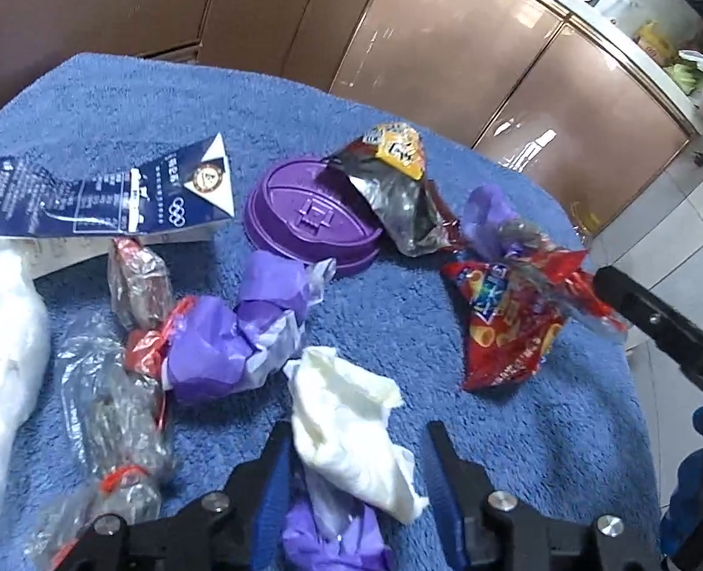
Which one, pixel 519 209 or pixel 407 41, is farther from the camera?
pixel 407 41

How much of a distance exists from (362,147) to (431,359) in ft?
0.396

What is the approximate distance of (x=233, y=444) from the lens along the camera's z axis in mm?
129

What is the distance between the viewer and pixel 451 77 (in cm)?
86.8

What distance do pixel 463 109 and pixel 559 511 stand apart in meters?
0.989

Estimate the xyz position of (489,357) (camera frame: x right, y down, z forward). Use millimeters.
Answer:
(71, 36, 181)

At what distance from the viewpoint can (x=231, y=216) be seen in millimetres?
140

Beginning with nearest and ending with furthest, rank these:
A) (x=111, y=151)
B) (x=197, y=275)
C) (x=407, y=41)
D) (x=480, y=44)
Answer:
(x=197, y=275) < (x=111, y=151) < (x=480, y=44) < (x=407, y=41)

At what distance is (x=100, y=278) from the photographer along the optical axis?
0.480 feet

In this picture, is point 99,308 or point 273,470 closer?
point 273,470

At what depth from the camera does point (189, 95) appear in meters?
0.255

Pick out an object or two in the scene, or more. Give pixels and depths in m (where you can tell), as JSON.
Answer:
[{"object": "purple lid", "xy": [304, 215], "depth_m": 0.188}, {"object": "blue carton", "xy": [85, 197], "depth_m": 0.122}, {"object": "white crumpled paper", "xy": [347, 428], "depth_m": 0.108}, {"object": "foil snack bag", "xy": [396, 185], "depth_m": 0.197}, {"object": "purple wrapper", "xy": [332, 556], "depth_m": 0.090}, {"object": "crushed clear bottle", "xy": [116, 434]}]

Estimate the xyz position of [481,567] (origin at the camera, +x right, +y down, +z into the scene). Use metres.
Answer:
(0.027, 0.057, 0.057)

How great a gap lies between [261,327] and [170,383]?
0.037 meters

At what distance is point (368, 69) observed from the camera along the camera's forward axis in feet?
3.090

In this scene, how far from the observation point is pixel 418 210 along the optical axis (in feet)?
0.674

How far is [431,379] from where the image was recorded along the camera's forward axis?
18.1 centimetres

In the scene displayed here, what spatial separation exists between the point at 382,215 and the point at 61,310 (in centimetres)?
16.7
